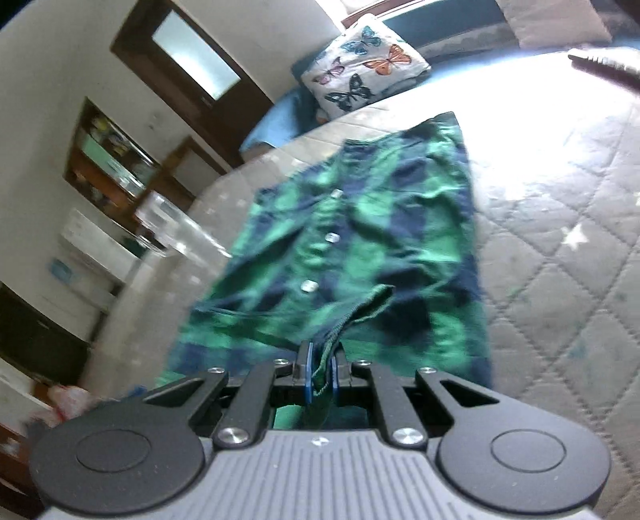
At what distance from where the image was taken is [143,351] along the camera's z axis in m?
0.502

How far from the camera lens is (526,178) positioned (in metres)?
0.213

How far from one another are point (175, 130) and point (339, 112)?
6.480 ft

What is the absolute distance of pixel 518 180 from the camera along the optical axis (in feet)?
0.716

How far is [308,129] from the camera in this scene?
1.606 m

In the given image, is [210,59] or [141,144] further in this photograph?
[141,144]

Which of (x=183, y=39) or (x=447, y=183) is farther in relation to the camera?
(x=183, y=39)

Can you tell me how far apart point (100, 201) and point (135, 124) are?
2.364m

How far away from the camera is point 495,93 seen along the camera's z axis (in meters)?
0.303

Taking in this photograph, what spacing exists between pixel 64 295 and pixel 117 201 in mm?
1827

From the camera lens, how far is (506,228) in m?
0.205

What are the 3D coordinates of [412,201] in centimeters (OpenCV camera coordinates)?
(9.6, -7.8, 29.0)

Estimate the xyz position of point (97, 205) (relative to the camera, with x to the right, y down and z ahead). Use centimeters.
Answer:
(-387.3, -125.7, 402.2)

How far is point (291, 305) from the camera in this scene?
0.304 metres

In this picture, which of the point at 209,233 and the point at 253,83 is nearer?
the point at 209,233

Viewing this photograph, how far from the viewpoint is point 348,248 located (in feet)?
1.026

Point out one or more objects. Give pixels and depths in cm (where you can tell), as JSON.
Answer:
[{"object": "shirt", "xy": [360, 248], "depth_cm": 30.0}, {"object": "glass mug", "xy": [160, 228]}]

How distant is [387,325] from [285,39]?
7.069ft
